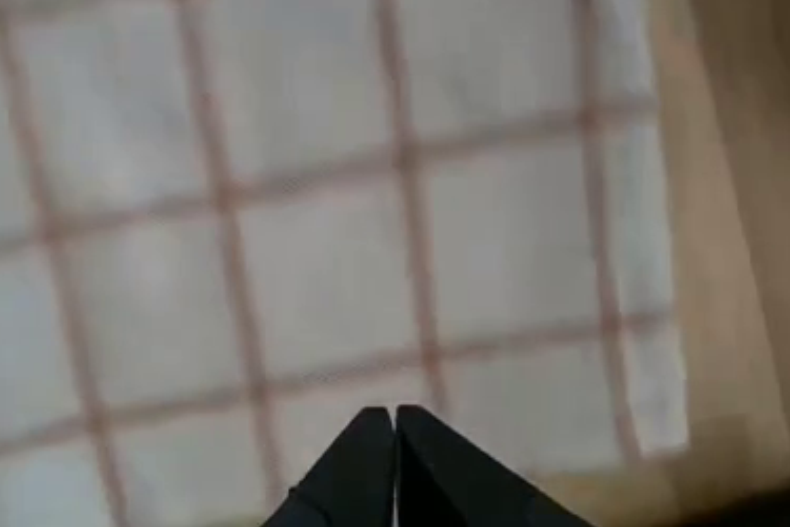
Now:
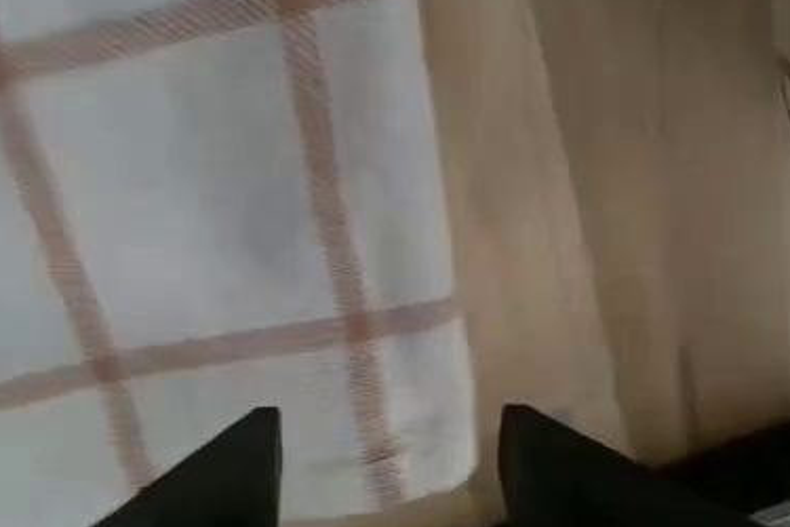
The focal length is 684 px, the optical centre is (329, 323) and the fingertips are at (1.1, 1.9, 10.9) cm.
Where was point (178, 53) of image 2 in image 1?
[517, 149]
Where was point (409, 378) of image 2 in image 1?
[644, 363]
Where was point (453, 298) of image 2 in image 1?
[674, 310]
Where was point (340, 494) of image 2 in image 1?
[590, 454]
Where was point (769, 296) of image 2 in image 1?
out of view
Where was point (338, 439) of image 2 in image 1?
[595, 406]
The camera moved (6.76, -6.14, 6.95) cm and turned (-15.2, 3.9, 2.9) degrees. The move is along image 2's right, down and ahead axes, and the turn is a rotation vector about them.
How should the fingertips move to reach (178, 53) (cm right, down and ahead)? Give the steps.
In image 1: (517, 149)
Lens distortion: small
Corrected for the turn = (517, 149) rotated by (15.2, -3.9, -2.9) degrees = (471, -68)
Parallax in x = 471 - 178 = 293 px
Pixels from centre = 471 - 329 = 142 px
Depth = (focal length × move right - pixels from centre × move ahead) / parallax = (684 × 6.76 - 142 × 6.95) / 293 = (4623.84 - 986.9) / 293 = 3636.94 / 293 = 12.4 cm
Right of the camera = (x - centre x) × depth / focal length = (178 - 329) × 12.4 / 684 = -2.7 cm
Down from the camera = (y - centre y) × depth / focal length = (53 - 323) × 12.4 / 684 = -4.9 cm
Offset = (right, down, depth) - fingertips = (-2.7, -4.9, 12.4) - (1.1, 1.9, 10.9) = (-3.8, -6.8, 1.5) cm
Would the fingertips close on that exact spot? no
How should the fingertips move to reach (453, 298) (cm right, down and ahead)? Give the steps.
In image 1: (674, 310)
Lens distortion: small
Corrected for the turn = (674, 310) rotated by (15.2, -3.9, -2.9) degrees = (625, 110)
Parallax in y = 110 - 298 = -188 px
Pixels from centre = 110 - 323 = -213 px
Depth = (focal length × move down - pixels from centre × move ahead) / parallax = (684 × (-6.14) - (-213) × 6.95) / (-188) = (-4199.76 - (-1480.35)) / (-188) = -2719.41 / (-188) = 14.5 cm
Right of the camera = (x - centre x) × depth / focal length = (453 - 329) × 14.5 / 684 = 2.6 cm
Down from the camera = (y - centre y) × depth / focal length = (298 - 323) × 14.5 / 684 = -0.5 cm
Offset = (right, down, depth) - fingertips = (2.6, -0.5, 14.5) - (1.1, 1.9, 10.9) = (1.5, -2.4, 3.6) cm
Would the fingertips close on that exact spot? no
